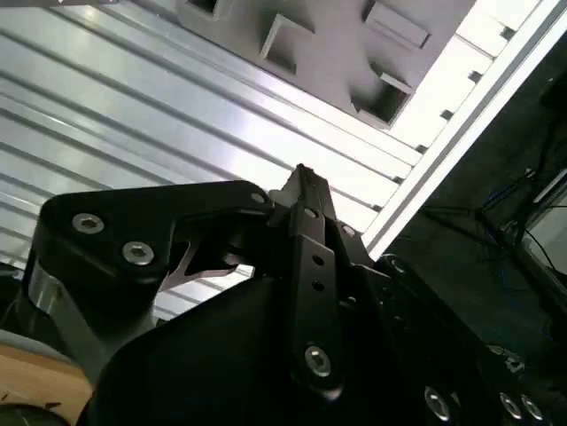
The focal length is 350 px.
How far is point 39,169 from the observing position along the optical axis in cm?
40.4

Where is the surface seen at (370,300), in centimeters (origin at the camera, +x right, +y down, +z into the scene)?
(2.2, 2.3, 8.9)

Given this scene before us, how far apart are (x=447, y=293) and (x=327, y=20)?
60.44 inches

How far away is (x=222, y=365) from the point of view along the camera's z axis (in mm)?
62

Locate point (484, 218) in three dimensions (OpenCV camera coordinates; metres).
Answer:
(0.777, 0.030, 1.341)

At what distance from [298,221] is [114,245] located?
0.06m

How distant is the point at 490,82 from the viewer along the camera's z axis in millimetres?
335

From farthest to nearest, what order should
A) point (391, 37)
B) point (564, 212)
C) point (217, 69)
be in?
point (564, 212) → point (217, 69) → point (391, 37)

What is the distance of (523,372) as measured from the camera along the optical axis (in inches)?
72.32

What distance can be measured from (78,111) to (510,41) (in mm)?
428

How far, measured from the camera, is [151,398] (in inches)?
2.06

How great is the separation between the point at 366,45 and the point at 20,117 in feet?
1.19

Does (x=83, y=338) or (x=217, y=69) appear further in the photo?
(x=217, y=69)

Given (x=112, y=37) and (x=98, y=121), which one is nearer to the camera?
(x=112, y=37)

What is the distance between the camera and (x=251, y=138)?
0.37 metres

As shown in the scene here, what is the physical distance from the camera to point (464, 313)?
5.344 feet

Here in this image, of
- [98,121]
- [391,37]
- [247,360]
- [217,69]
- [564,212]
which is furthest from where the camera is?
[564,212]

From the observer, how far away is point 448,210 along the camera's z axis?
4.501ft

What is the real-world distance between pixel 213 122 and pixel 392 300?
12.30 inches

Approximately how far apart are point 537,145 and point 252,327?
149.0cm

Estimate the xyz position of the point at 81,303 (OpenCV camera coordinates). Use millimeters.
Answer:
(-41, 19, 71)

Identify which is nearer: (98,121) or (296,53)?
(296,53)

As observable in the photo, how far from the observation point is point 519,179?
1.26 metres
